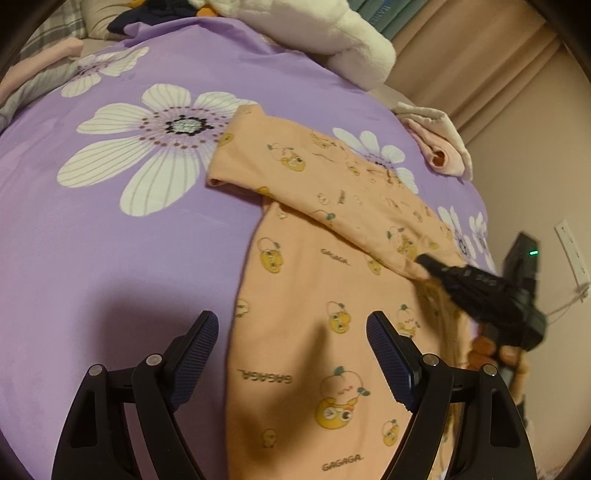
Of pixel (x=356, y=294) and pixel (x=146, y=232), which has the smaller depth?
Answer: pixel (x=146, y=232)
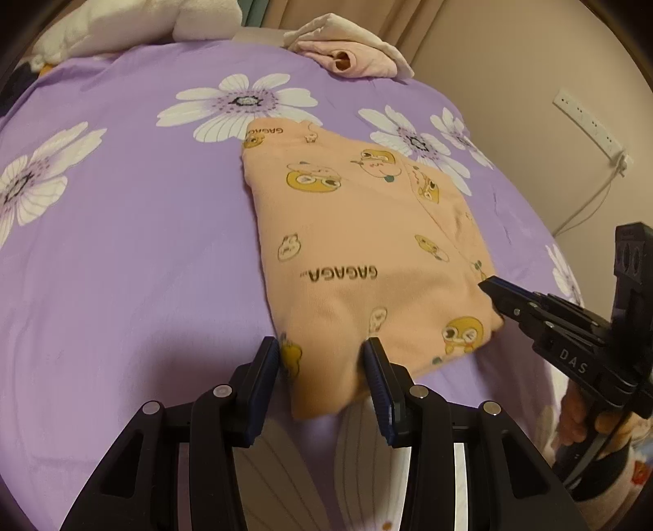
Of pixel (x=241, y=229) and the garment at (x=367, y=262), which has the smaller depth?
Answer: the garment at (x=367, y=262)
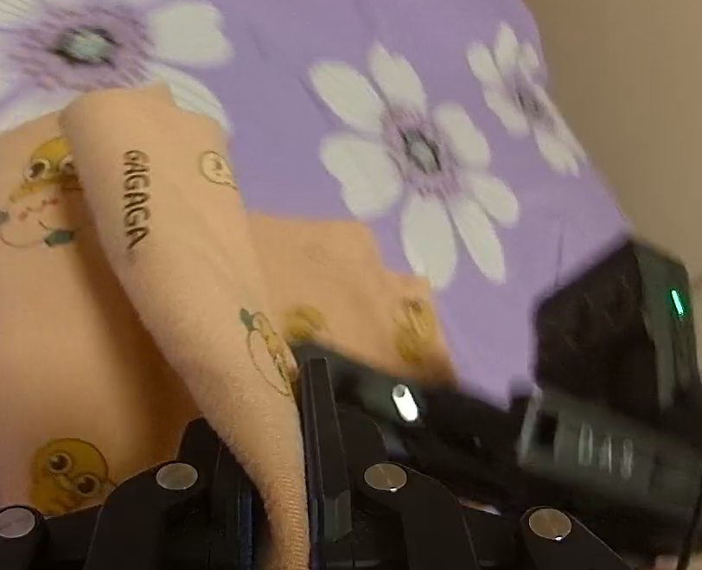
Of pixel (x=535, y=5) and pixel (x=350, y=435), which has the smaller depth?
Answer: pixel (x=350, y=435)
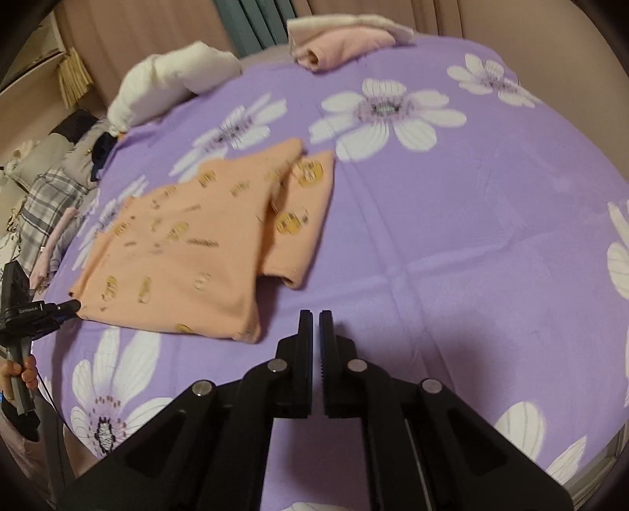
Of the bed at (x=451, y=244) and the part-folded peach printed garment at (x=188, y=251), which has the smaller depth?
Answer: the bed
